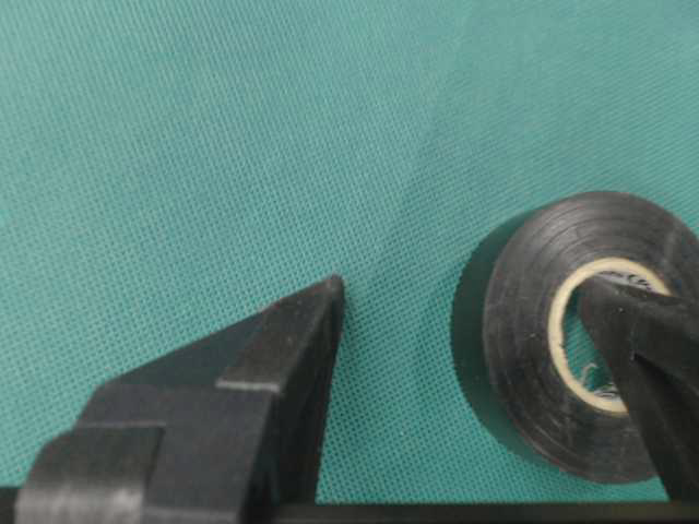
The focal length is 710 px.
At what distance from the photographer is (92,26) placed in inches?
6.60

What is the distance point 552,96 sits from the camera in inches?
7.82

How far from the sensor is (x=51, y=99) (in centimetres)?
16.3

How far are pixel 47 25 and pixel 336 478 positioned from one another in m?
0.126

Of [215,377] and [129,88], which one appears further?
[129,88]

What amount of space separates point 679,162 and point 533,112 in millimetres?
48

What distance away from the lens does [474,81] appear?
193mm

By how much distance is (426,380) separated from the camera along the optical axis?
17.8cm

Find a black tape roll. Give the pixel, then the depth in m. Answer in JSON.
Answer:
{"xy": [523, 326], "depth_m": 0.166}

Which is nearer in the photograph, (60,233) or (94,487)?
(94,487)

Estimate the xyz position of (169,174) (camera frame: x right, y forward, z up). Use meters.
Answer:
(-0.041, 0.168, 0.023)

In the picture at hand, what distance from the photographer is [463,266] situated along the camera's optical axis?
0.185 m

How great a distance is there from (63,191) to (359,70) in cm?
7.9

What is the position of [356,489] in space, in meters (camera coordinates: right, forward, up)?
(0.003, 0.170, -0.052)

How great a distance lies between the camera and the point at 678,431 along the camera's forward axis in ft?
0.430

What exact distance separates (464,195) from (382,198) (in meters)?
0.023

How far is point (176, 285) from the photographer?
165 mm

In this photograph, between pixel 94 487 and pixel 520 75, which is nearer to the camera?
pixel 94 487
